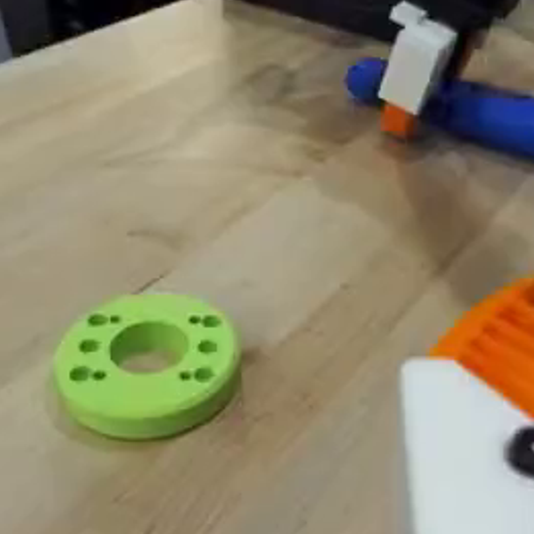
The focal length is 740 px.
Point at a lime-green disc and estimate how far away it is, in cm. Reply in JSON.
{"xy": [148, 354], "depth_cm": 39.2}
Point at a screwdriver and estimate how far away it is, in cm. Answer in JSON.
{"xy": [520, 125], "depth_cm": 57.7}
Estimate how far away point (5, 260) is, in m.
0.447
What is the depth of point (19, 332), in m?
0.400
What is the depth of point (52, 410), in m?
0.361
